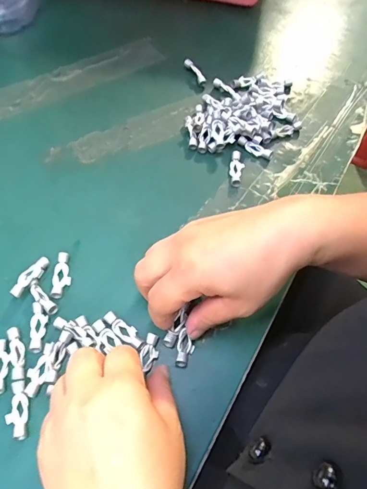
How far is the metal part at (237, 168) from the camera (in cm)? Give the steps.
Endpoints: (240, 151), (232, 185)
Real span ≈ 3.3 cm
Span in pixels = √((240 − 232)² + (185 − 151)²) = 35 px
Focal length ≈ 380 px
Distance = focal length × real span / span in pixels = 380 × 3.3 / 35 = 35.8 cm
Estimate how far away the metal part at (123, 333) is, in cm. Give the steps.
Endpoints: (104, 316), (141, 344)
Real span ≈ 3.6 cm
Span in pixels = √((141 − 104)² + (344 − 316)²) = 46 px
Distance = focal length × real span / span in pixels = 380 × 3.6 / 46 = 29.7 cm
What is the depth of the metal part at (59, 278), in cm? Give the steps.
Endpoints: (63, 251), (58, 298)
Real span ≈ 3.8 cm
Span in pixels = √((63 − 58)² + (298 − 251)²) = 47 px
Distance = focal length × real span / span in pixels = 380 × 3.8 / 47 = 30.7 cm
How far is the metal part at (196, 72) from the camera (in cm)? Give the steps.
Endpoints: (185, 59), (204, 84)
Real span ≈ 3.5 cm
Span in pixels = √((204 − 185)² + (84 − 59)²) = 31 px
Distance = focal length × real span / span in pixels = 380 × 3.5 / 31 = 42.9 cm
